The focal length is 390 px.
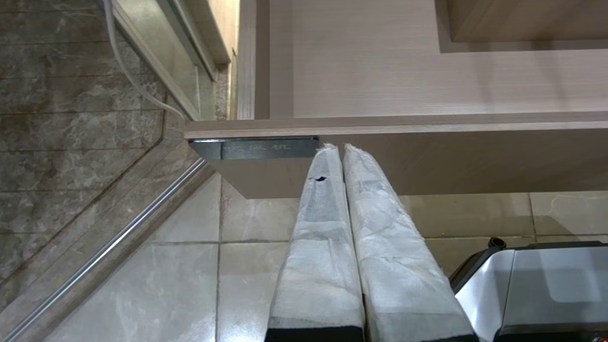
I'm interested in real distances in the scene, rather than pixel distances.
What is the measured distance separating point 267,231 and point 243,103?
0.353 metres

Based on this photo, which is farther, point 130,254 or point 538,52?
point 130,254

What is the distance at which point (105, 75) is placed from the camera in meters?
0.744

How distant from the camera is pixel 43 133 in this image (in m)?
0.711

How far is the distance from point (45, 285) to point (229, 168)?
522 millimetres

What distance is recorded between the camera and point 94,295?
2.126ft

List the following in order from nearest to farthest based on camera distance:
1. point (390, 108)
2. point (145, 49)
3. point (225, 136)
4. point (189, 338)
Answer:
1. point (225, 136)
2. point (145, 49)
3. point (390, 108)
4. point (189, 338)

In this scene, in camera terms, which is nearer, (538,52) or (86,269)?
(538,52)

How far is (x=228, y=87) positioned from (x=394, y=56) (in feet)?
1.091

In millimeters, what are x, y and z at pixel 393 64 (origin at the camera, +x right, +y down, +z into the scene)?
(112, -134, 495)

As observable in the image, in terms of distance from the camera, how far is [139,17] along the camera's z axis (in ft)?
1.357

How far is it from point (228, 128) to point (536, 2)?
0.375 m

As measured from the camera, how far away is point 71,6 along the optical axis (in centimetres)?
78.9

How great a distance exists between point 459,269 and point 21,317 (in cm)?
67.3

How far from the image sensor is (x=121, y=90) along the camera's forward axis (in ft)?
2.407

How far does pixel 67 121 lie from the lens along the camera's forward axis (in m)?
0.718

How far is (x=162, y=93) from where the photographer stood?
710mm

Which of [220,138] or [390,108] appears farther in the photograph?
[390,108]

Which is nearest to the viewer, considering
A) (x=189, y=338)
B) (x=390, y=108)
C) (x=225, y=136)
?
(x=225, y=136)

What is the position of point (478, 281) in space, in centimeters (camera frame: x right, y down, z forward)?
(19.8, 12.5, 44.0)

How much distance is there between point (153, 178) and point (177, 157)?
54 mm

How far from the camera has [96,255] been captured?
2.109 ft

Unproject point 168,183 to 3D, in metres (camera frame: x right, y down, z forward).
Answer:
(-0.233, 0.021, 0.671)
